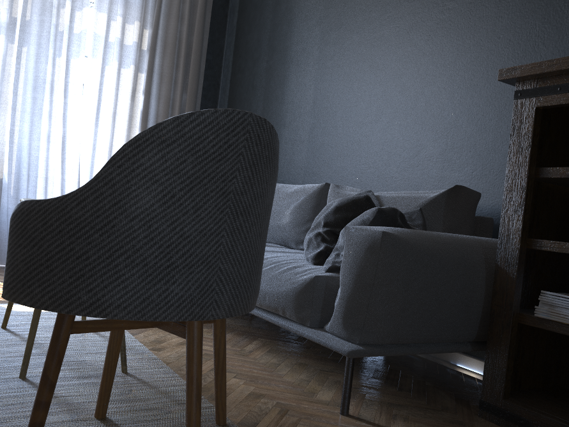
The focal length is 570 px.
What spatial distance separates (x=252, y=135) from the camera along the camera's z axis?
1.21 m

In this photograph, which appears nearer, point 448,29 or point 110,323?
point 110,323

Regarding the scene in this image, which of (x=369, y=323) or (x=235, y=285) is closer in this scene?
(x=235, y=285)

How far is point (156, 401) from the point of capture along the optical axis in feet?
5.57

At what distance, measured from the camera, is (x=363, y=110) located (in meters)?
3.28

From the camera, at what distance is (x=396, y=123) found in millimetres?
3024

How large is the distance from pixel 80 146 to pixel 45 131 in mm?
264

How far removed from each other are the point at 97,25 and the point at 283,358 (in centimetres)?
319

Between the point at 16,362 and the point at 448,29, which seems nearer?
the point at 16,362

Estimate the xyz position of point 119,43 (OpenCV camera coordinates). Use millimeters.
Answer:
(-1289, -1333, 4462)

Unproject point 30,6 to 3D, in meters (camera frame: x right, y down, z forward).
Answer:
(-1.82, -1.49, 4.10)

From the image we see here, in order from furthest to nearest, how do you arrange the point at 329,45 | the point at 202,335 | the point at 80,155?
the point at 80,155, the point at 329,45, the point at 202,335

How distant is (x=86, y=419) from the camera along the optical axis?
59.4 inches

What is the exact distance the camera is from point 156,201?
1143 mm

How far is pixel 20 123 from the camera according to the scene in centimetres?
410

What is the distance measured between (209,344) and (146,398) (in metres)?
0.76

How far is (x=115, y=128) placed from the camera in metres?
4.45

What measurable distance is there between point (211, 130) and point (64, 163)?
3425mm

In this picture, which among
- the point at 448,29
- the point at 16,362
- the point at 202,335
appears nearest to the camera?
the point at 202,335

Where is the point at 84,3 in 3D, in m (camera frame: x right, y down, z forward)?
(-1.51, -1.58, 4.31)

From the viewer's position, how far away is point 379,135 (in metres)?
3.13

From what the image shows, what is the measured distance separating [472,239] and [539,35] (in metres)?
0.96

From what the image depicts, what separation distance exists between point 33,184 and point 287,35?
2137mm
